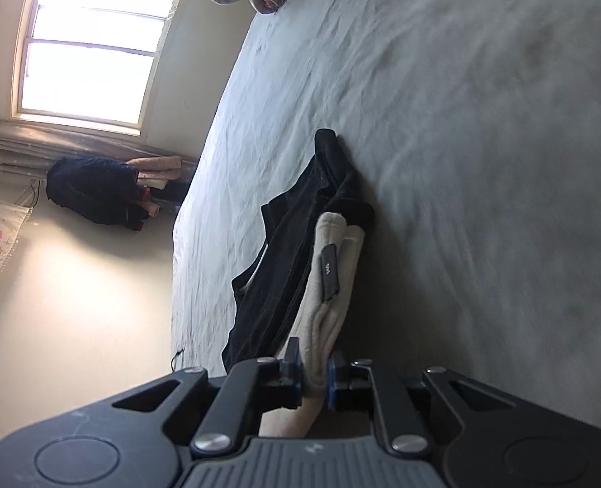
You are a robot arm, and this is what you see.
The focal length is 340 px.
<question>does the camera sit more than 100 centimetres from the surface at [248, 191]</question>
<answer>no</answer>
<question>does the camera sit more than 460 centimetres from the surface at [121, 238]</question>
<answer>no</answer>
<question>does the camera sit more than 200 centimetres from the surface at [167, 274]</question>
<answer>yes</answer>
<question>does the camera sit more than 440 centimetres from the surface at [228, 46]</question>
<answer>no</answer>
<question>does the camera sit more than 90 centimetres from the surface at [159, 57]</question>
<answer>yes</answer>
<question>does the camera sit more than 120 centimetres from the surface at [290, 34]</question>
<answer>no</answer>
